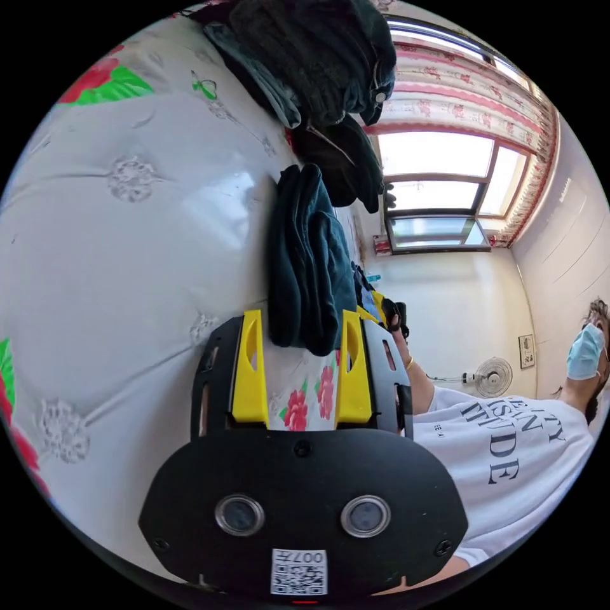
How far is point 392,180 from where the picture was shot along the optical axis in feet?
5.011

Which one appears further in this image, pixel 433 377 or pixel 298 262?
pixel 433 377

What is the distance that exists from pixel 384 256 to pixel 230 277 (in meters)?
2.422

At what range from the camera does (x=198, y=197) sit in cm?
10.4

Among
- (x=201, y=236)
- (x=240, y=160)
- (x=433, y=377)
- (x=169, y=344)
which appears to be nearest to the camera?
(x=169, y=344)

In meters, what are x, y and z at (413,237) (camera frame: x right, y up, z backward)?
(1.470, 1.008, -2.102)

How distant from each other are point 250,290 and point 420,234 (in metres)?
2.700

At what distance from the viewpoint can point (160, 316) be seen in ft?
0.269

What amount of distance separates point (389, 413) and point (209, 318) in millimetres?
123

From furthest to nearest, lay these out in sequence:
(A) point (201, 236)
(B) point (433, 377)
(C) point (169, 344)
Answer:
(B) point (433, 377) > (A) point (201, 236) > (C) point (169, 344)

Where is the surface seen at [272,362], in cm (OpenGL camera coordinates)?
(-3.8, -5.5, -18.4)

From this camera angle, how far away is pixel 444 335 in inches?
66.61

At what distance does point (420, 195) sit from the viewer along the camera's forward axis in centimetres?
166.9

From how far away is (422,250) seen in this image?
6.256 feet

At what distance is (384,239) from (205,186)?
2.362 meters

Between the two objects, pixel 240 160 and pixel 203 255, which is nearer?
pixel 203 255

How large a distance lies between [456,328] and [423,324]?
43.6 centimetres

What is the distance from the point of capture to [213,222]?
12.1 cm

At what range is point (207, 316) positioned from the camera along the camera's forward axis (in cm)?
11.6

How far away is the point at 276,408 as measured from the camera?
181 millimetres

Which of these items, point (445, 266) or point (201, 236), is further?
point (445, 266)

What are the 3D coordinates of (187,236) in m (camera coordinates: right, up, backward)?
(-0.081, 0.050, -0.099)

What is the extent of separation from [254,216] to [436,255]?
2593 millimetres
